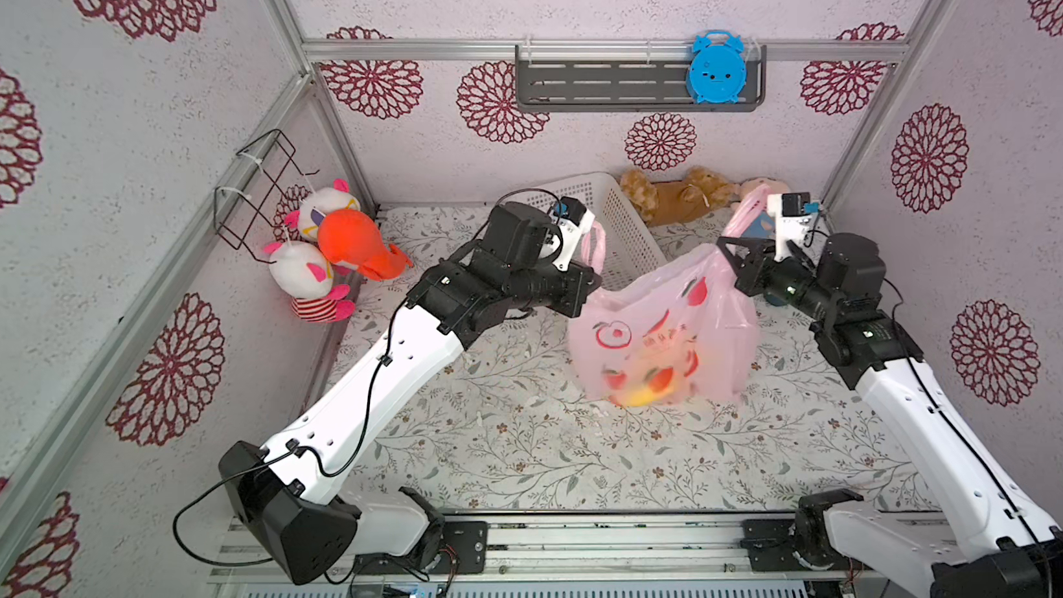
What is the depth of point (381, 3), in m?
0.895
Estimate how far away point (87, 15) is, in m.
0.548
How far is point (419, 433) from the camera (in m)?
0.875
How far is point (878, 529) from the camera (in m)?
0.571
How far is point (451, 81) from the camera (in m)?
1.016
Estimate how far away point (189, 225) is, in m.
0.693
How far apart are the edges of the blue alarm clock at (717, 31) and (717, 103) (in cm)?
14.9
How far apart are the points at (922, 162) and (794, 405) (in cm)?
54.5
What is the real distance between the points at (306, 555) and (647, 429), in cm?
59.0
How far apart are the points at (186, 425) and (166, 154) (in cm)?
38.6
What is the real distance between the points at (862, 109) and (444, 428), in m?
1.102
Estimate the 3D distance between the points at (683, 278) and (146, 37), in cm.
79.6
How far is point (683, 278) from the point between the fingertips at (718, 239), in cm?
7.9
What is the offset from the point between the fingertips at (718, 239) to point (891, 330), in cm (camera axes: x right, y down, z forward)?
14.1, 10.7, -18.9
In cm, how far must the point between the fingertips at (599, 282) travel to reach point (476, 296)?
26.4
